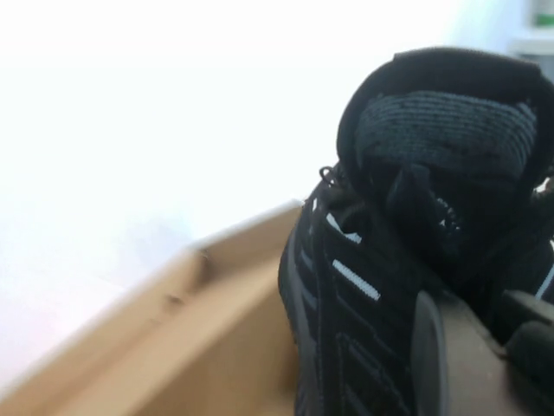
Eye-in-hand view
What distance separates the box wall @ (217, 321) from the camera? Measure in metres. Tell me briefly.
Roughly 0.411 meters.

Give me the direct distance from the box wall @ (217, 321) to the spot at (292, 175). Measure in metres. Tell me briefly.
Approximately 0.363 meters.

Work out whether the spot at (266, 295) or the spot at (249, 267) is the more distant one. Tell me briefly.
I think the spot at (249, 267).

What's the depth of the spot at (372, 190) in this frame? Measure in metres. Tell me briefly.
0.131 meters or so.

